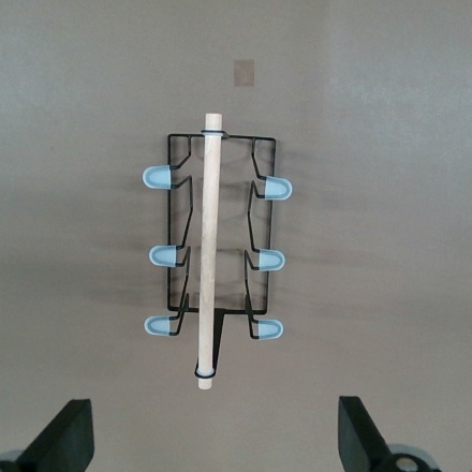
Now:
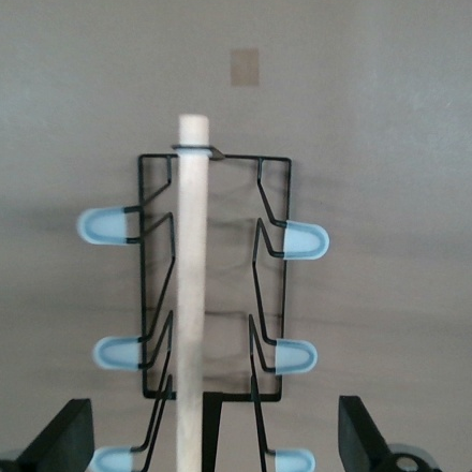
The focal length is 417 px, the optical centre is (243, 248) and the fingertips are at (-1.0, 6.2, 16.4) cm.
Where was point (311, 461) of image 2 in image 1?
[281, 327]
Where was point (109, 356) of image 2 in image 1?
[159, 257]
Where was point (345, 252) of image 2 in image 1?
[313, 207]
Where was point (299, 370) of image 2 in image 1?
[274, 269]
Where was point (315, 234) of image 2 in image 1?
[284, 184]
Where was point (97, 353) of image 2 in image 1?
[150, 256]
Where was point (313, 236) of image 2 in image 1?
[283, 186]
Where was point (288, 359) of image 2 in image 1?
[266, 262]
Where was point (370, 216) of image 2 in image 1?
[332, 181]
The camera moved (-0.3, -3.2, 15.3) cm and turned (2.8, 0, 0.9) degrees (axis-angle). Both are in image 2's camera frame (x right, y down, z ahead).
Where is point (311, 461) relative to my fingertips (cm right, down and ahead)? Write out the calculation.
Same point in image 1: (281, 327)
Lens distortion: small
Without the rotation = (281, 327) rotated by (-2.8, 0, -0.9) degrees = (283, 348)
Parallax in y = 348 − 461 = -113 px
Pixels from centre = 348 − 248 = 100 px
Depth = (focal length × move down − pixels from centre × move ahead) / parallax = (417 × (-3.2) − 100 × 15.3) / (-113) = (-1334.4 − 1530) / (-113) = -2864.4 / (-113) = 25.3 cm
Right of the camera ≈ 4.2 cm
Down from the camera ≈ 13.1 cm
Offset = (right, down, depth) − fingertips = (4.2, 13.1, 25.3) − (-1.0, 6.2, 16.4) = (5.2, 6.9, 8.9) cm
If I closed now, would that point be between the fingertips? no
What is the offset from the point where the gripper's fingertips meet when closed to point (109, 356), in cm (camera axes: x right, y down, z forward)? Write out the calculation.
Same point in image 1: (159, 257)
Lens distortion: small
Without the rotation = (159, 257) rotated by (-2.8, 0, -0.9) degrees = (159, 279)
Parallax in y = 279 − 356 = -77 px
Pixels from centre = 279 − 248 = 31 px
Depth = (focal length × move down − pixels from centre × move ahead) / parallax = (417 × (-3.2) − 31 × 15.3) / (-77) = (-1334.4 − 474.3) / (-77) = -1808.7 / (-77) = 23.5 cm
Right of the camera = (x − centre x) × depth / focal length = (109 − 243) × 23.5 / 417 = -7.6 cm
Down from the camera = (y − centre y) × depth / focal length = (356 − 248) × 23.5 / 417 = 6.1 cm
Offset = (right, down, depth) − fingertips = (-7.6, 6.1, 23.5) − (-1.0, 6.2, 16.4) = (-6.6, -0.1, 7.1) cm
If I closed now, would that point be between the fingertips? no
